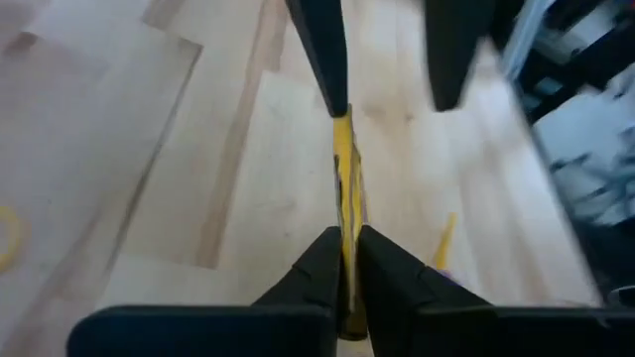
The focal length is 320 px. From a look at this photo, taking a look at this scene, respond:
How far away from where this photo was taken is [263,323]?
3.5 centimetres

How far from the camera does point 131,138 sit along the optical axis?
172mm

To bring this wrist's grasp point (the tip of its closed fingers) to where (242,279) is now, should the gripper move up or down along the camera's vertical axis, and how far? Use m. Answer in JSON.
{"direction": "down", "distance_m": 0.029}

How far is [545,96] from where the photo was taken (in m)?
0.58

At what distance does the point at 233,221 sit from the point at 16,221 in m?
0.09

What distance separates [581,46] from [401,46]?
0.43m

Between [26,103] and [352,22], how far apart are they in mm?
281

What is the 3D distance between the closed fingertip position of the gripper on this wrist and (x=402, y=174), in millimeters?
150

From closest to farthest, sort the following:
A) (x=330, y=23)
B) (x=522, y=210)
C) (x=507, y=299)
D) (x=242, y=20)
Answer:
(x=330, y=23) < (x=507, y=299) < (x=242, y=20) < (x=522, y=210)

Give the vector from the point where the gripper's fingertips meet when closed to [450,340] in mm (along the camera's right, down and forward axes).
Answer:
(9, 4, -63)

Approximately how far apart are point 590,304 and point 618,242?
106mm

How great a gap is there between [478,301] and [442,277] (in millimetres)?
11

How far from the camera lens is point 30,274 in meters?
0.13

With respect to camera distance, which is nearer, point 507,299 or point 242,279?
point 242,279

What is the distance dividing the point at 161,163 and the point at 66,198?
44mm

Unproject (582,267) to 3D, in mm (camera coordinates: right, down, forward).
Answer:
(237, 77, 286)

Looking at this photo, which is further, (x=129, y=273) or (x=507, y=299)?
(x=507, y=299)

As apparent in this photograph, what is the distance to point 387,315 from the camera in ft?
0.24

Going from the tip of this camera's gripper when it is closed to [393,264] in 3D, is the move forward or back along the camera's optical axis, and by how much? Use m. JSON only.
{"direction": "back", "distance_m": 0.033}

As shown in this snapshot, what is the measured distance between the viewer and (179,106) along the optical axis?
19.4 cm

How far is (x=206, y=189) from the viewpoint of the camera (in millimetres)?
175

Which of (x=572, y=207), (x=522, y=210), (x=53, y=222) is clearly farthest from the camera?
(x=572, y=207)

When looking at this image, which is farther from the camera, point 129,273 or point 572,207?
point 572,207

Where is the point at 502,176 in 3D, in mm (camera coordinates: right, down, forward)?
(175, -6, 306)

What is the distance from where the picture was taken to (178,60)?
21.1cm

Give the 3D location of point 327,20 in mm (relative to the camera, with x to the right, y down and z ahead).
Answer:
(2, -41, 81)

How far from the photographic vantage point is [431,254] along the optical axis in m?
0.22
